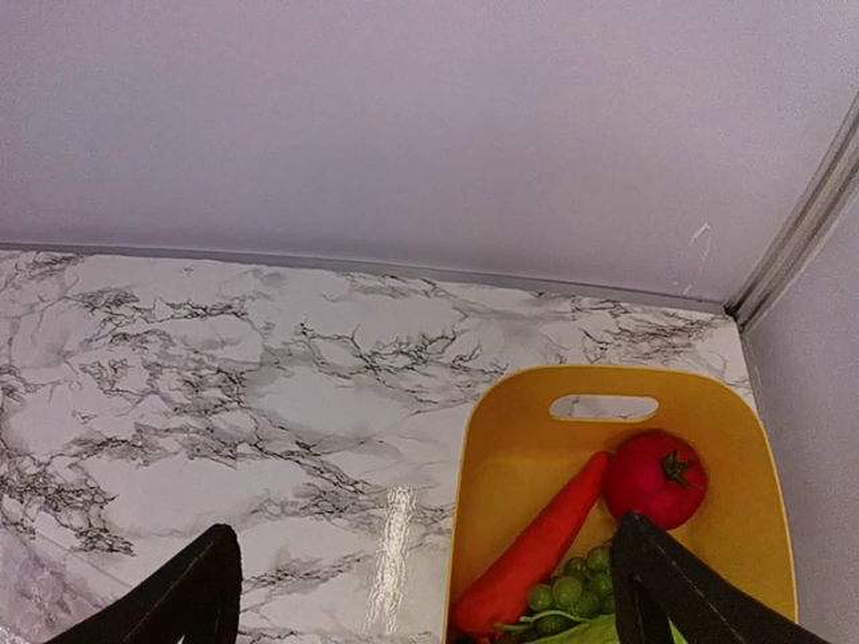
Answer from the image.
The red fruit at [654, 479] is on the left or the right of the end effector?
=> Right
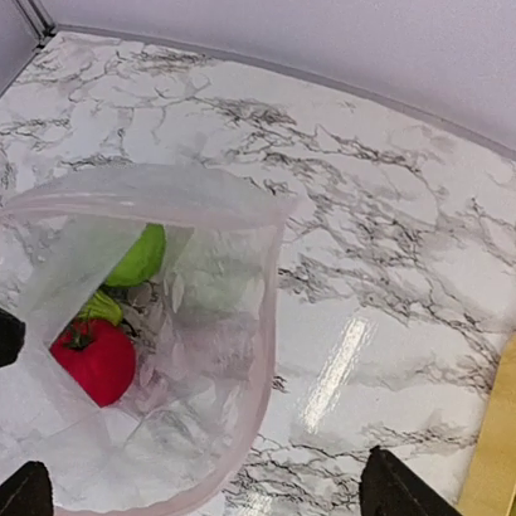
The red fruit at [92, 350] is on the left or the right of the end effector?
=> Left
